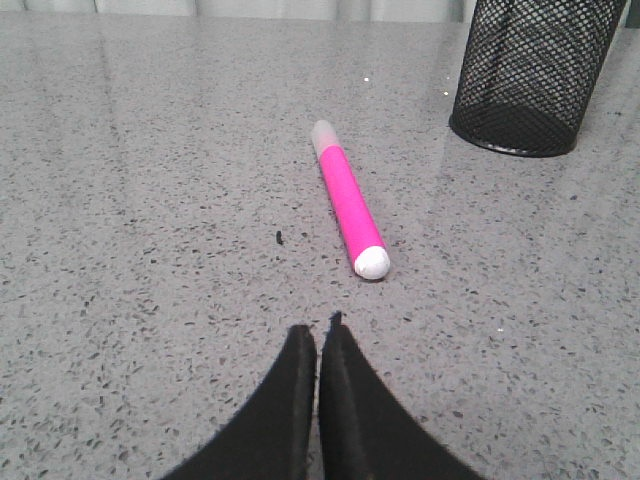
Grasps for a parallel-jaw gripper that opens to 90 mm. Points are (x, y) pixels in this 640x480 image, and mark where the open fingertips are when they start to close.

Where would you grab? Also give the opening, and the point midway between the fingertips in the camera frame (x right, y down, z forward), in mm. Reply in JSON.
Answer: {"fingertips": [[304, 187], [372, 185]], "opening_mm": 37, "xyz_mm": [10, -18, 258]}

